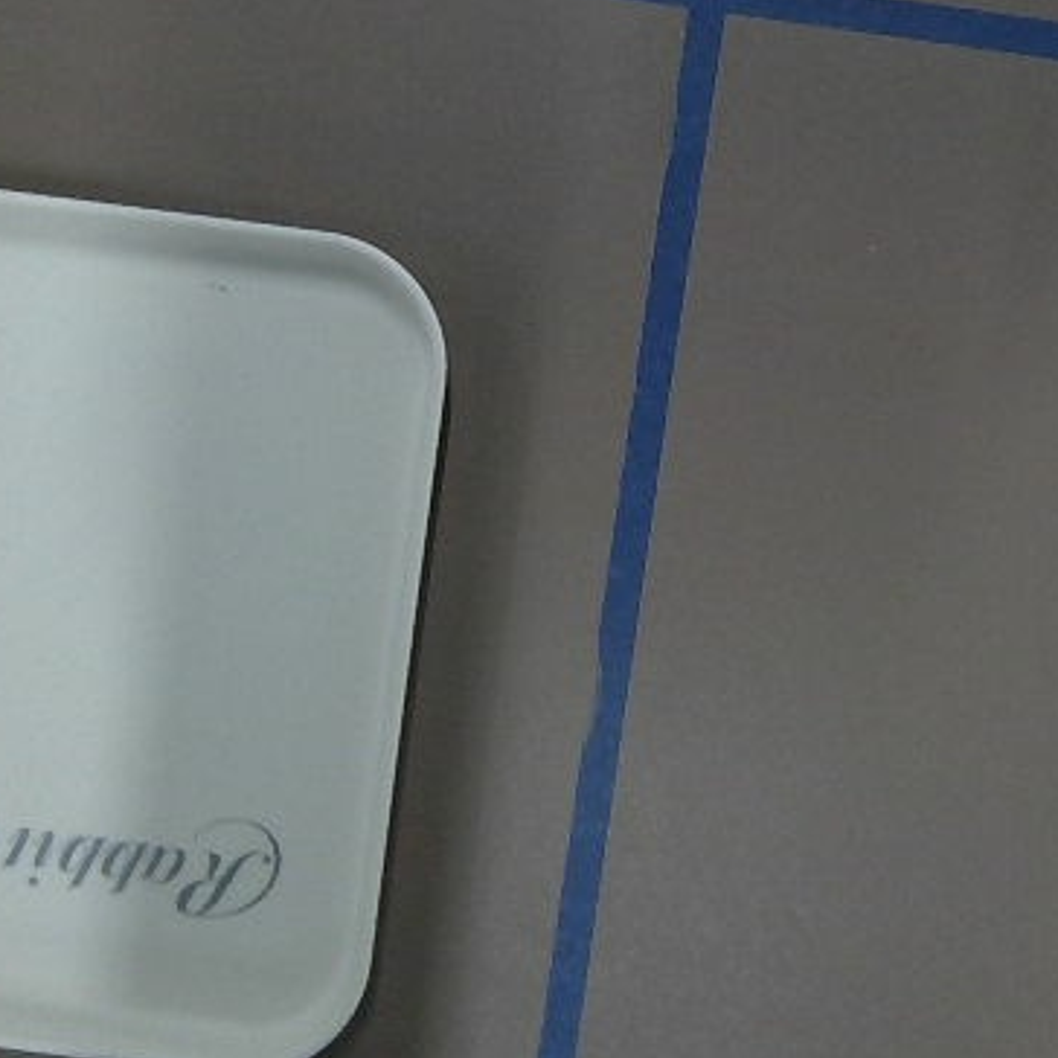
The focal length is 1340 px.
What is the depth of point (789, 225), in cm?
36.5
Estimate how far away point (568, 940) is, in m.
0.367
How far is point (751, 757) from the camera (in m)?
0.367
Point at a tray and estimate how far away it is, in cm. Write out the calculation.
Location: (106, 457)
Opposite edges: (9, 1044), (118, 209)
Span in pixels = √((118 − 9)² + (1044 − 209)²) = 842 px
Physical span ≈ 22.7 cm
Depth = focal length × physical span / span in pixels = 1340 × 22.7 / 842 = 36.1 cm
